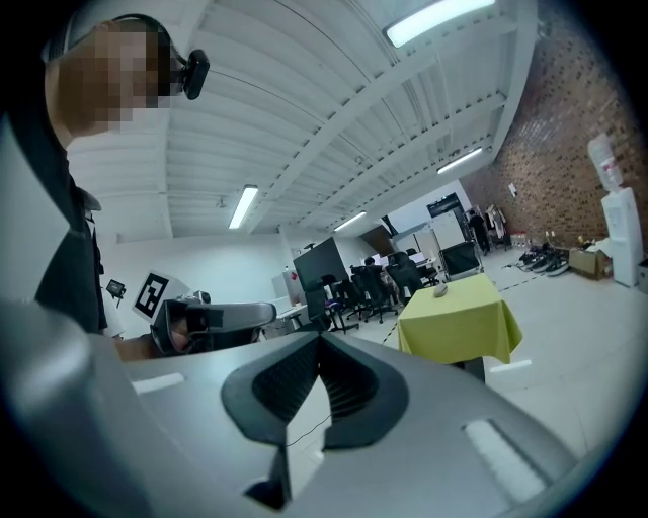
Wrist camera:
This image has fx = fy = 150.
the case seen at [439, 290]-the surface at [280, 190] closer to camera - the case seen at [439, 290]
